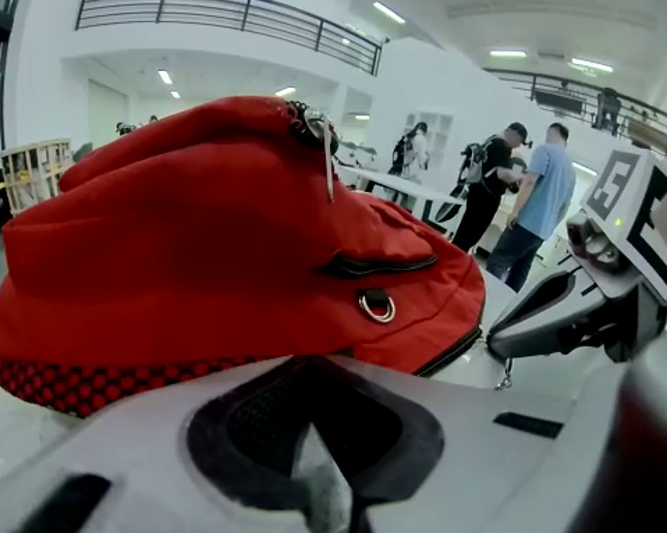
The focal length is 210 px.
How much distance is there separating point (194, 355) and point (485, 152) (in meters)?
2.27

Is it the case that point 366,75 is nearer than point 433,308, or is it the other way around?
point 433,308

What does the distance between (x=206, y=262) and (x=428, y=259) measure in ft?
0.69

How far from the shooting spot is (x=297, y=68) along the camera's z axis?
9.898 ft

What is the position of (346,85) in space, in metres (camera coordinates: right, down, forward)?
(0.374, -3.828, 3.601)

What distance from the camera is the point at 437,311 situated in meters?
0.18

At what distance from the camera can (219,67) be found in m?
2.77

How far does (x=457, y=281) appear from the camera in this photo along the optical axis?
22.7 centimetres

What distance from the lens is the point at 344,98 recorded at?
148.87 inches

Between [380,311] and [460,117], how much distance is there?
13.088 ft

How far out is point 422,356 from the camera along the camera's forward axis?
0.14 meters

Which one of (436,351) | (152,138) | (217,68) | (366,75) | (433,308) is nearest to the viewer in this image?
(152,138)

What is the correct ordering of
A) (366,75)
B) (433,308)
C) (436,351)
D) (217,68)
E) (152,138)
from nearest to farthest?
(152,138), (436,351), (433,308), (217,68), (366,75)

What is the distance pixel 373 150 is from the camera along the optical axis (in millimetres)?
3940

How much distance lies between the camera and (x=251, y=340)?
4.04 inches

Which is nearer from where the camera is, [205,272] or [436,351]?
[205,272]

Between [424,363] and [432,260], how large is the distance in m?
0.13

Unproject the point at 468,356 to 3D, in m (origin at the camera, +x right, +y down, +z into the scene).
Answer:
(0.122, 0.081, 0.168)

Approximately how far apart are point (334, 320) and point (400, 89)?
4822mm

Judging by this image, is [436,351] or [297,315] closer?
[297,315]

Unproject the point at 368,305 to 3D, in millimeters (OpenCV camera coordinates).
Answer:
(25, 28, 149)

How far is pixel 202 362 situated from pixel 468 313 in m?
0.22

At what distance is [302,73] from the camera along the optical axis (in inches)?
125.39
